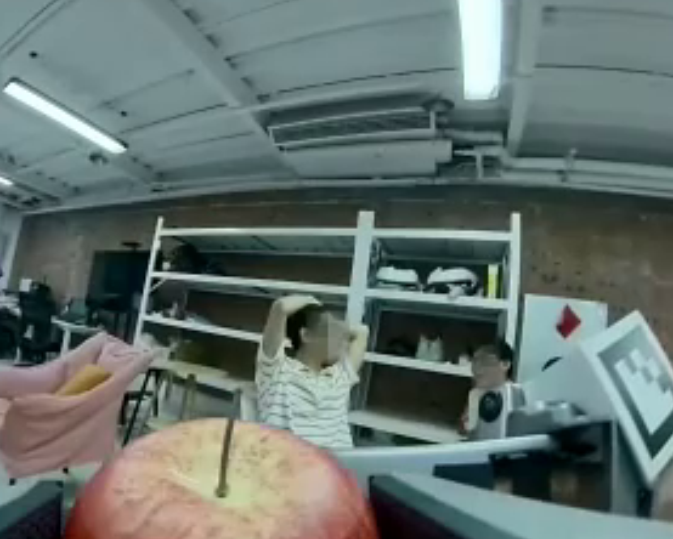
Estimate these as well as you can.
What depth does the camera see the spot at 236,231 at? The spot at 236,231 is at a depth of 119.9 inches.
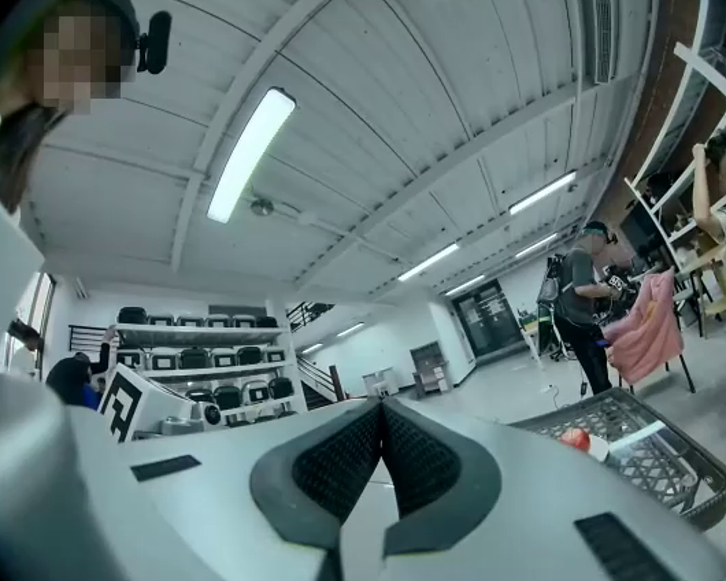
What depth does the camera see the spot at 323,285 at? The spot at 323,285 is at a depth of 165.4 inches.
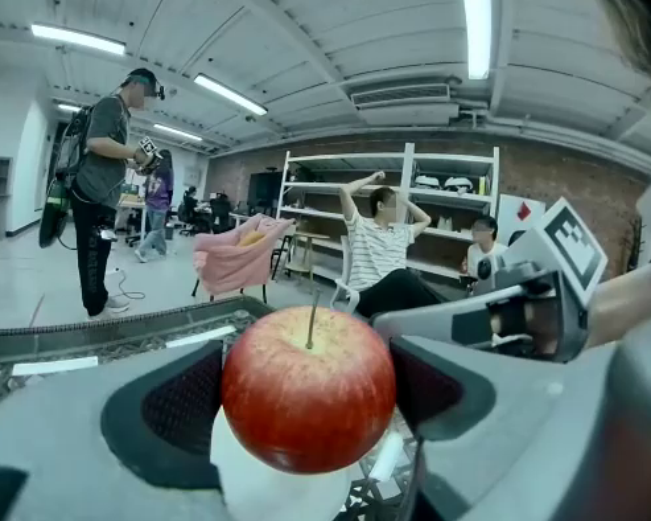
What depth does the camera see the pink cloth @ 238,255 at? The pink cloth @ 238,255 is at a depth of 52.4 inches.
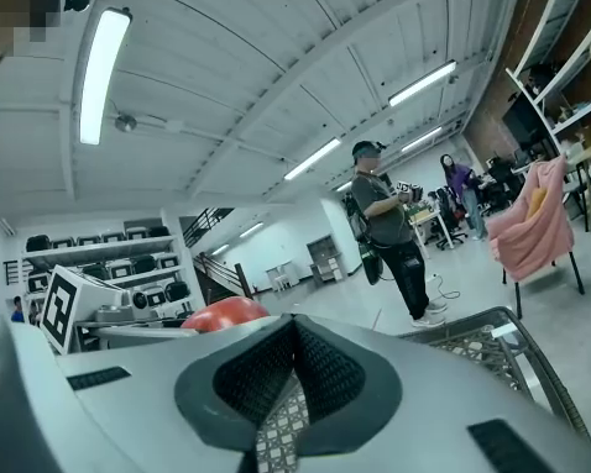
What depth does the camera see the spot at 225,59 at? The spot at 225,59 is at a depth of 51.1 inches.
